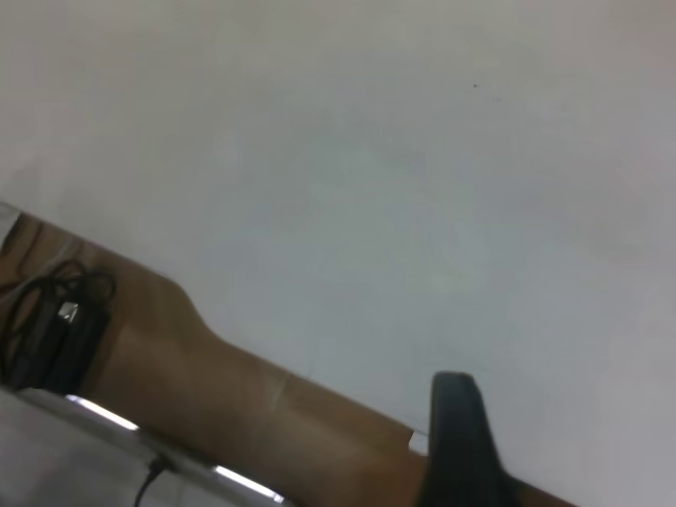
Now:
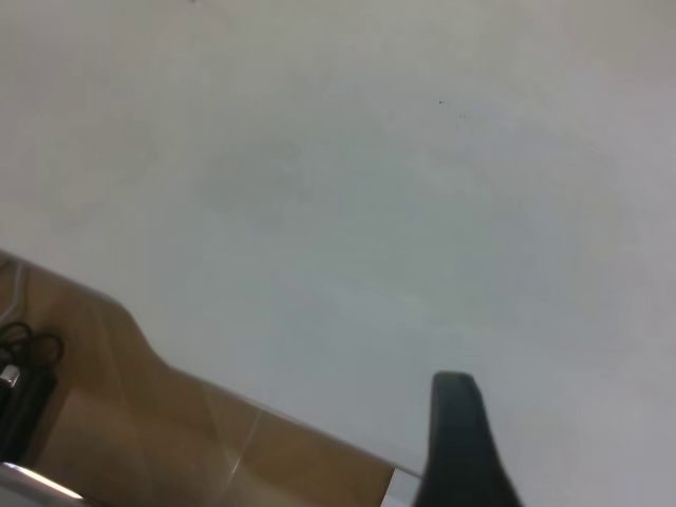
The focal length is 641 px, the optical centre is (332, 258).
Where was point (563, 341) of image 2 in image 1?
[583, 324]
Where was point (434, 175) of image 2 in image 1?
[467, 162]
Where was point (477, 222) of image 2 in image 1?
[507, 208]
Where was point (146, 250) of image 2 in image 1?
[198, 234]
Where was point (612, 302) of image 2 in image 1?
[633, 287]
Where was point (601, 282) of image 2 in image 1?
[624, 267]
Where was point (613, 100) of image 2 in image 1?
[648, 84]
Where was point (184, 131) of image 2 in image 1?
[231, 119]
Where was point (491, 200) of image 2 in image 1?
[522, 186]
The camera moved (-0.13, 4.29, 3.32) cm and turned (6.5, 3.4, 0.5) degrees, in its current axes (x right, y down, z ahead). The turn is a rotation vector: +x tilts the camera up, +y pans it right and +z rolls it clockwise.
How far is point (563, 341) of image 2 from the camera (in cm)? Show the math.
Same point in image 1: (583, 324)
Lens distortion: small
Without the rotation = (583, 324) rotated by (-6.5, -3.4, -0.5) degrees = (545, 394)
Disparity in y = 394 - 341 = 53 px
Pixels from centre = 394 - 258 = 136 px
Depth = (focal length * move down - pixels from centre * move ahead) / disparity = (641 * 4.29 - 136 * 3.32) / 53 = (2749.89 - 451.52) / 53 = 2298.37 / 53 = 43.4 cm
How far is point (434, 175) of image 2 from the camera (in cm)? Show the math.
Same point in image 1: (467, 162)
Lens distortion: small
Without the rotation = (467, 162) rotated by (-6.5, -3.4, -0.5) degrees = (426, 235)
Disparity in y = 235 - 175 = 60 px
Pixels from centre = 235 - 258 = -23 px
Depth = (focal length * move down - pixels from centre * move ahead) / disparity = (641 * 4.29 - (-23) * 3.32) / 60 = (2749.89 - (-76.36)) / 60 = 2826.25 / 60 = 47.1 cm
